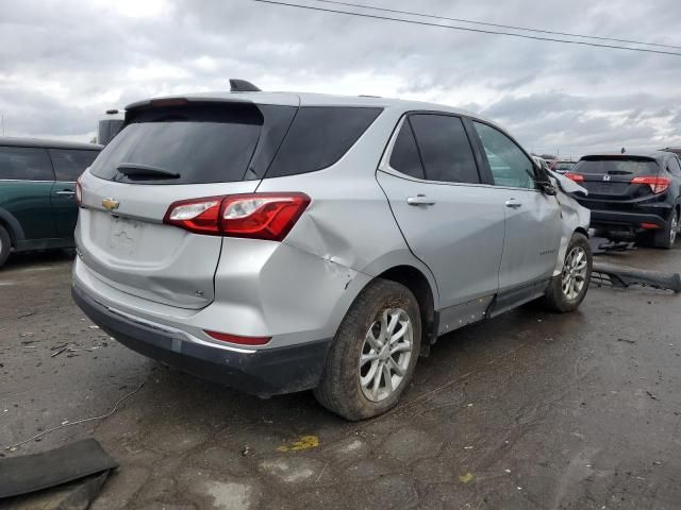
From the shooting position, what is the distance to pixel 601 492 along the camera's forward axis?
8.14ft

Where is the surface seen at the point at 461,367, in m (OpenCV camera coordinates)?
(0.85, 0.79, 3.94)

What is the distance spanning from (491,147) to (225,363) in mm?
2622

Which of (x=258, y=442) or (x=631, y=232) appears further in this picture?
(x=631, y=232)

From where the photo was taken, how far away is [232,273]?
7.95 feet

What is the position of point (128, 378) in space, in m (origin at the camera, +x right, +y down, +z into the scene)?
(-1.35, 0.79, 3.58)

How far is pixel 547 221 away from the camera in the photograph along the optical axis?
455 cm

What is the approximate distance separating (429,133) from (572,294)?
8.96 feet

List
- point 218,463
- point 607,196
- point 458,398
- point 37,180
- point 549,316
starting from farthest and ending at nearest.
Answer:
point 607,196 → point 37,180 → point 549,316 → point 458,398 → point 218,463

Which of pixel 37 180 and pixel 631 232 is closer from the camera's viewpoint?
pixel 37 180

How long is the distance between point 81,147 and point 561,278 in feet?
20.3

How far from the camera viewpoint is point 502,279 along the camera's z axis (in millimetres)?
3965

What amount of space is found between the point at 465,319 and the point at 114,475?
7.43 ft

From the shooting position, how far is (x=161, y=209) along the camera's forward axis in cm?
259

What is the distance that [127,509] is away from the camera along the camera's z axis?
231cm

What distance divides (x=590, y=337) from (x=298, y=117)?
3264mm

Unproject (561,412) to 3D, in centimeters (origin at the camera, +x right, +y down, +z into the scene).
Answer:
(127, 91, 325)

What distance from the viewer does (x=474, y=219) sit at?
355 centimetres

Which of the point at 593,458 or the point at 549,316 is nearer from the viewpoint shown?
the point at 593,458

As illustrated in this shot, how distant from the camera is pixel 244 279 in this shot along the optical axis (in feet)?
7.91

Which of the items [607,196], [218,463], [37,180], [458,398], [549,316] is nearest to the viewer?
[218,463]

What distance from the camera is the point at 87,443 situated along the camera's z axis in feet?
8.88

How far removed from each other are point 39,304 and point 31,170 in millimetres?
2417
